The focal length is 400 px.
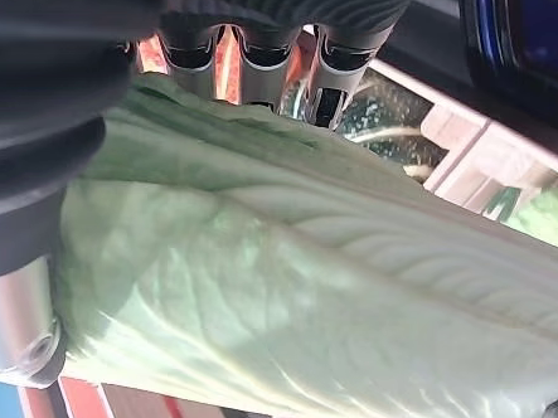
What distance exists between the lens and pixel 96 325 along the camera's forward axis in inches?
3.76

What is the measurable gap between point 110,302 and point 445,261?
9.0 cm

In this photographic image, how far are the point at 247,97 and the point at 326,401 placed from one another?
0.368 feet

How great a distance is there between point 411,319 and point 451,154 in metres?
0.284

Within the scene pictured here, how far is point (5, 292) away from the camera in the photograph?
68 millimetres

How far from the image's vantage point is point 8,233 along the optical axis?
60mm

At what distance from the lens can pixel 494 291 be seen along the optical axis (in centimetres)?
11.5

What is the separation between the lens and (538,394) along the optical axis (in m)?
0.119

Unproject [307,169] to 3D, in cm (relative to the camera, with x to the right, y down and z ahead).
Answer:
(0.8, -1.1, 11.2)

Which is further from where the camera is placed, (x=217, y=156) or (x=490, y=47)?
(x=490, y=47)

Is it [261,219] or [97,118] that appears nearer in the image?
[97,118]

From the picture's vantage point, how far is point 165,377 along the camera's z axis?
10.5 cm

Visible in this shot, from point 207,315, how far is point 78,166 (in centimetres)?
4.9

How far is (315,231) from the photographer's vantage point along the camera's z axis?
0.341 feet

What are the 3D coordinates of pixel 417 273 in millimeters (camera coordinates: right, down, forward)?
(36, 18, 111)

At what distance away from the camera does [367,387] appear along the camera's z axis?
0.360 feet

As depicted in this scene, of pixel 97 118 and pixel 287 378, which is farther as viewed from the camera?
pixel 287 378

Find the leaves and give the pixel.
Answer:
(324,304)
